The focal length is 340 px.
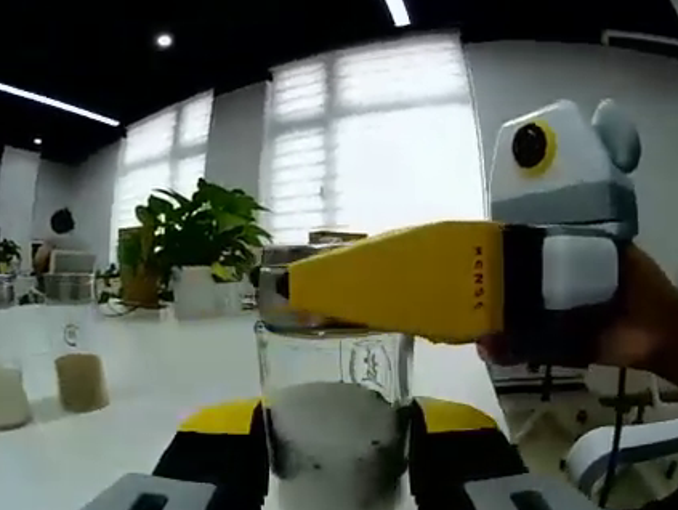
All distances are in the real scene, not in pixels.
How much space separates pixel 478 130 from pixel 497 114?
0.624 feet

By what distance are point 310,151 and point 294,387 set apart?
261.4 centimetres

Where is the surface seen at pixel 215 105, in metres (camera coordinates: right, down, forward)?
(-1.203, -1.454, 2.890)

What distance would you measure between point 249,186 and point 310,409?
109.40 inches

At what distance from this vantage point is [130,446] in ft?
0.596

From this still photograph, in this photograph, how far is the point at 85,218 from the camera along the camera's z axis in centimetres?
377.0

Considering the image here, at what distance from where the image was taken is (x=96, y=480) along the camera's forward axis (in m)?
0.130

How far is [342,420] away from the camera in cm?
8.0

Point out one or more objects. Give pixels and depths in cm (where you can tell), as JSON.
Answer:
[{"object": "potted plant", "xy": [199, 242], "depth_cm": 79.9}, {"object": "clear glass seasoning bottle", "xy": [334, 451]}, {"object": "chair", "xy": [643, 445]}]

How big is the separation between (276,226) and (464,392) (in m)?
2.432

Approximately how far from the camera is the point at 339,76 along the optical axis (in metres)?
2.486

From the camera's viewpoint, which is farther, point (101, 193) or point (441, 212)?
point (101, 193)

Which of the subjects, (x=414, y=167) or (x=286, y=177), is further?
(x=286, y=177)

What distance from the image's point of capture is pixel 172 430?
0.220 metres

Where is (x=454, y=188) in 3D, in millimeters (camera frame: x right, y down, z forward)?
(781, -449, 2156)

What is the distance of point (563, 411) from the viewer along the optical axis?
1417mm

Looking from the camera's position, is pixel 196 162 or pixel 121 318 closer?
pixel 121 318

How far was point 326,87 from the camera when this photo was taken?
252.0cm
